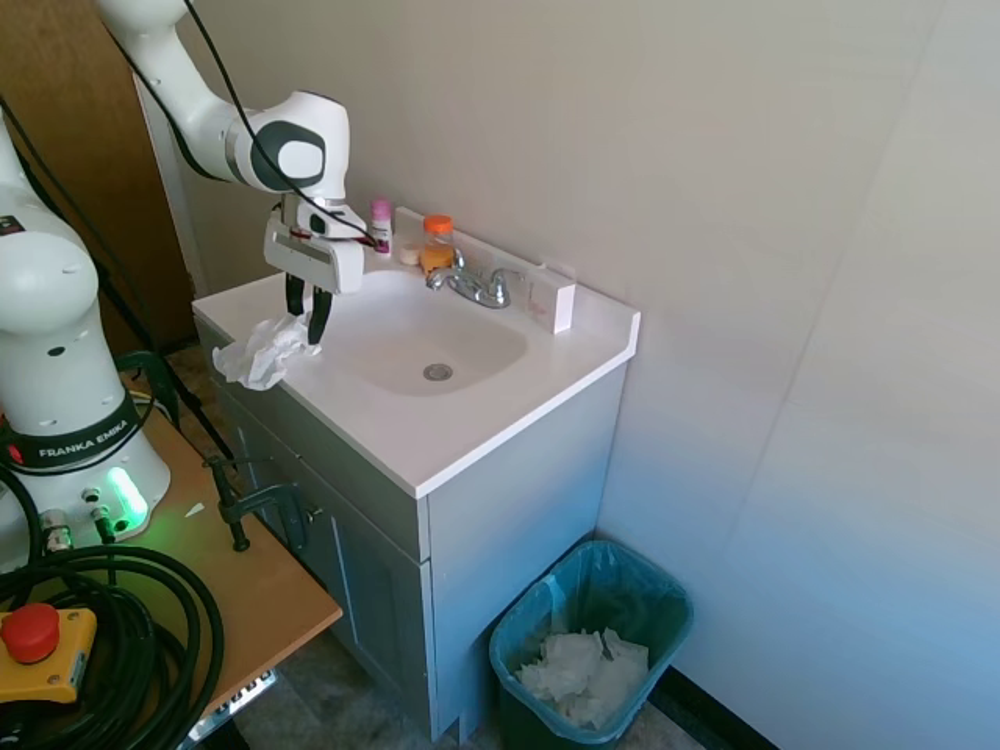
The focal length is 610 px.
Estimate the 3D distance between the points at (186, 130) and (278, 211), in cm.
18.5
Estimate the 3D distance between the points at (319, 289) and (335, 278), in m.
0.054
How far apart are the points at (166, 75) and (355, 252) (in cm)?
29.4
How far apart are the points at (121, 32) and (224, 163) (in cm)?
16.7
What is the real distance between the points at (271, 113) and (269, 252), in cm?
24.5
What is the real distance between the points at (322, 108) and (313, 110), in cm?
1.4
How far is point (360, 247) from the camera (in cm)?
86.2
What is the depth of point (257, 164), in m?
0.741
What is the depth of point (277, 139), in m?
0.739
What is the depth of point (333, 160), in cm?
83.4
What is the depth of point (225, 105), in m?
0.788
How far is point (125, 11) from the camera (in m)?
0.587
